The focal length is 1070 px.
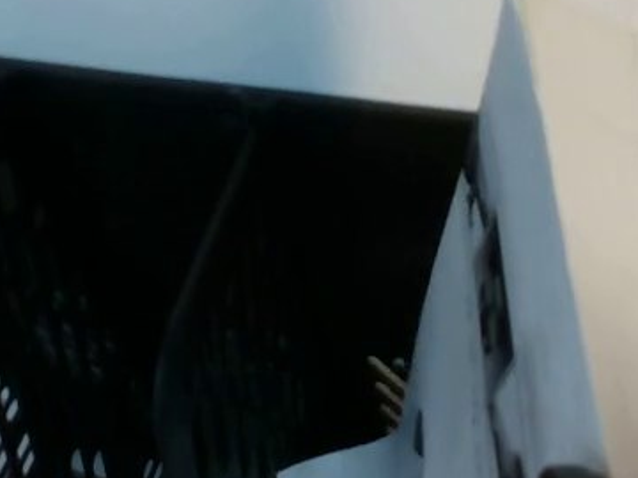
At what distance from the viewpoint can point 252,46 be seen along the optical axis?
0.374 meters

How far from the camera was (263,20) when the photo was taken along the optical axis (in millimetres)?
367

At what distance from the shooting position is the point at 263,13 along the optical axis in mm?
365

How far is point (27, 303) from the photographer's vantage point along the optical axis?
0.416 m

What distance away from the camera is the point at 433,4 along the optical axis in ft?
1.148

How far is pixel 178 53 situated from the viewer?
15.07 inches

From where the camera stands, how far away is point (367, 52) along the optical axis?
0.364m

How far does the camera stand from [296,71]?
0.374 metres

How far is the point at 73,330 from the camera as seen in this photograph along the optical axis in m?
0.441
